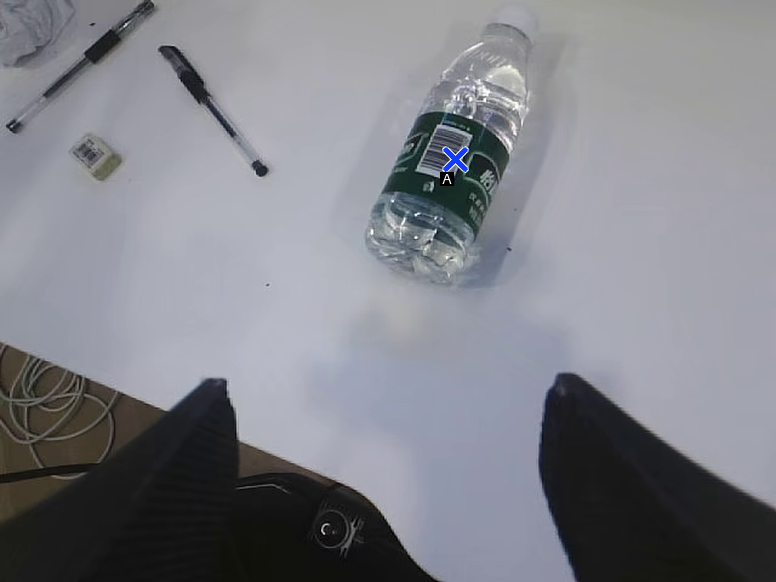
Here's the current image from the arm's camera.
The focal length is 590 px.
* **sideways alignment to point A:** right: 0.042m
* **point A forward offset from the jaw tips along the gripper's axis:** 0.216m
